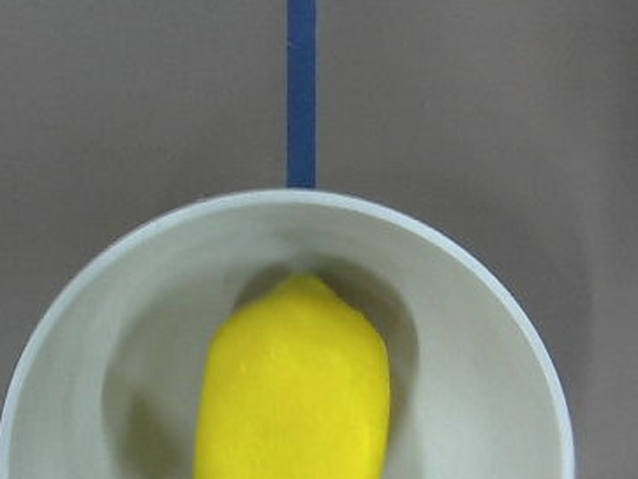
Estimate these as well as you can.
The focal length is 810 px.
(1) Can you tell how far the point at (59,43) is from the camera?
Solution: 0.273 m
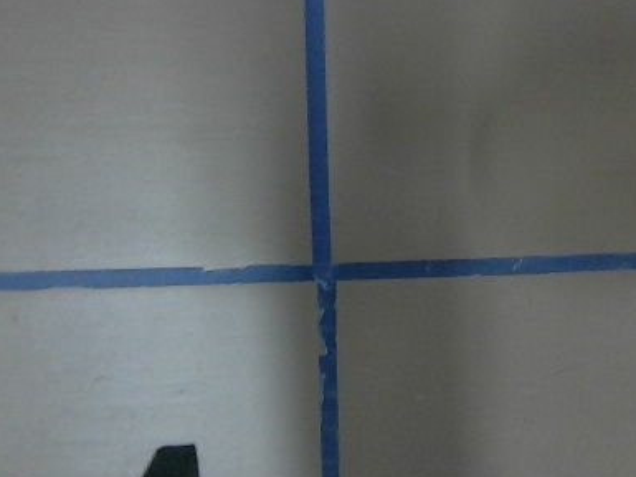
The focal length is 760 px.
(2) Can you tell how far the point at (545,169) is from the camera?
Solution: 0.443 m
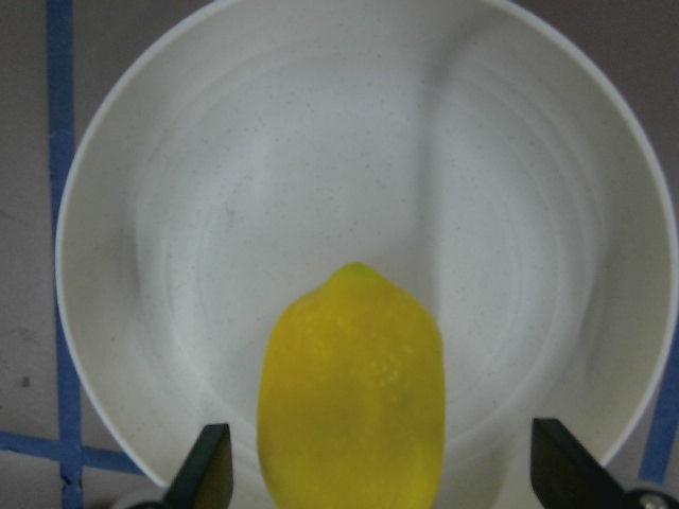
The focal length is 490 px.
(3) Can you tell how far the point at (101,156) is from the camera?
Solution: 0.158 m
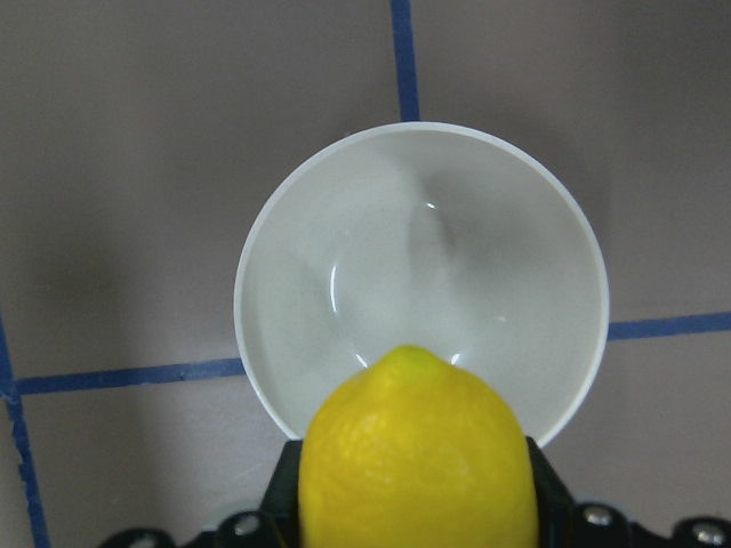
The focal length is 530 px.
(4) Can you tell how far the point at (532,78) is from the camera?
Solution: 0.266 m
